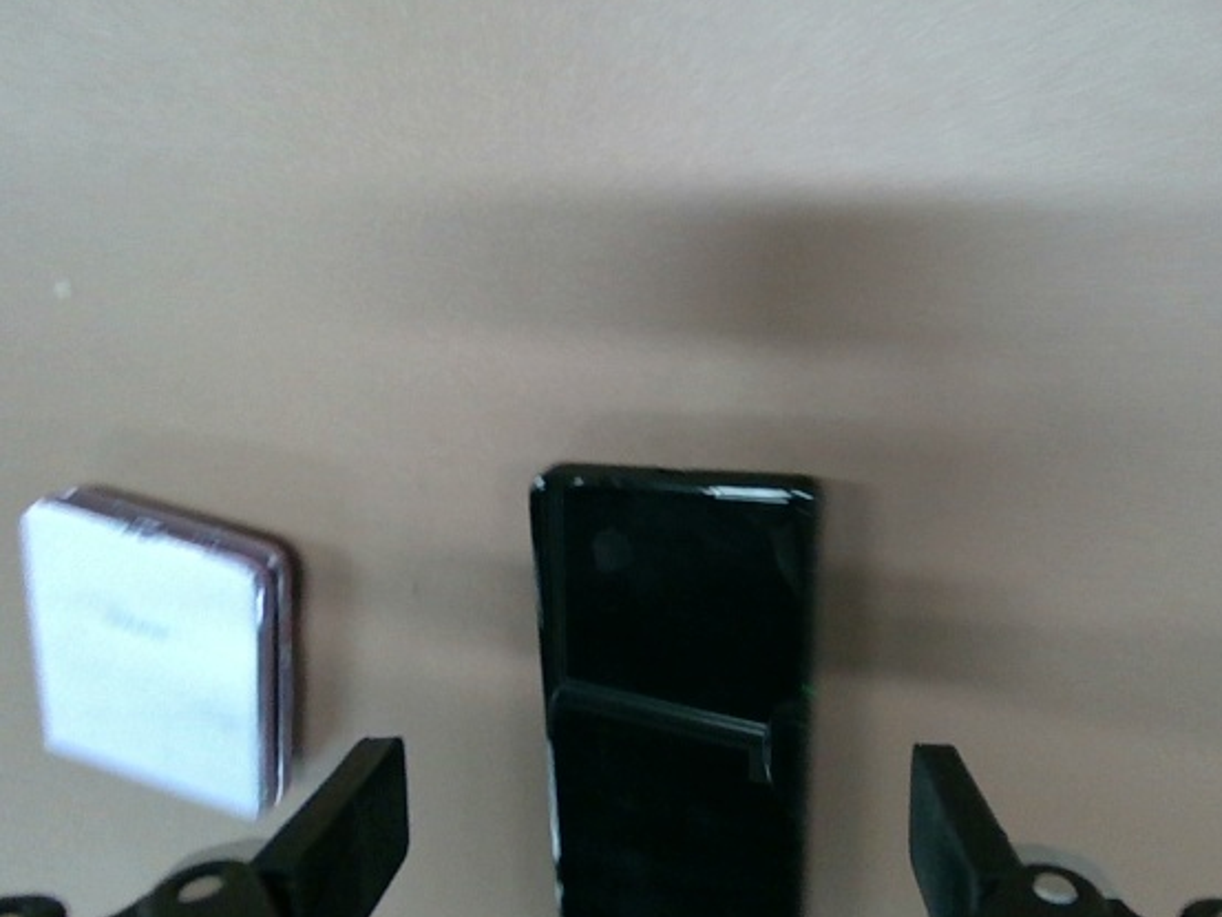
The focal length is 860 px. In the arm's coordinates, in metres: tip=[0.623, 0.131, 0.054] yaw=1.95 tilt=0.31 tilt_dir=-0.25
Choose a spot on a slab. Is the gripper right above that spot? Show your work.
Slab: pixel (675, 675)
Spot straight below the gripper: (708, 627)
Error right in the picture ~ -0.008 m
Error up in the picture ~ -0.014 m
Picture right, in the arm's axes = (cos(yaw), sin(yaw)) = (cos(1.95), sin(1.95)) = (-0.370, 0.929)
Picture up, in the arm's axes = (-sin(yaw), cos(yaw)) = (-0.929, -0.370)
Move = error right * picture right + error up * picture up = -0.008 * (-0.370, 0.929) + (-0.014) * (-0.929, -0.370) = (0.016, -0.002) m
Target = tip + move = (0.623, 0.131) + (0.016, -0.002) = (0.639, 0.129) m
Length of the move = sqrt(0.016**2 + (-0.002)**2) = 0.016 m
Lined up (within 0.02 m)? 0.016 < 0.02, so yes
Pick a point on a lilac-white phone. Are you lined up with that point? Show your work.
Lilac-white phone: pixel (155, 675)
Spot straight below the gripper: (708, 627)
Error right in the picture ~ -0.158 m
Error up in the picture ~ -0.027 m
Picture right, in the arm's axes = (cos(yaw), sin(yaw)) = (cos(1.95), sin(1.95)) = (-0.370, 0.929)
Picture up, in the arm's axes = (-sin(yaw), cos(yaw)) = (-0.929, -0.370)
Move = error right * picture right + error up * picture up = -0.158 * (-0.370, 0.929) + (-0.027) * (-0.929, -0.370) = (0.084, -0.137) m
Target = tip + move = (0.623, 0.131) + (0.084, -0.137) = (0.707, -0.006) m
Length of the move = sqrt(0.084**2 + (-0.137)**2) = 0.161 m
Lined up (within 0.02 m)? 0.161 >= 0.02, so no
